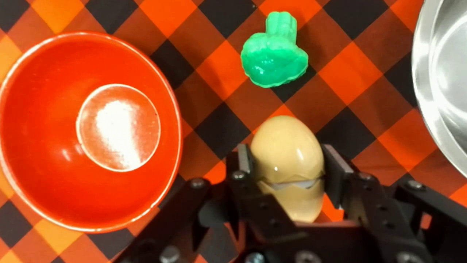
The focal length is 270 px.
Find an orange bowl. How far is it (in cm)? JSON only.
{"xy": [39, 128], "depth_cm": 24.7}
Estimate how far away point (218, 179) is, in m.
0.26
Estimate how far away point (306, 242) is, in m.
0.08
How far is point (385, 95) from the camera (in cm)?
23.6
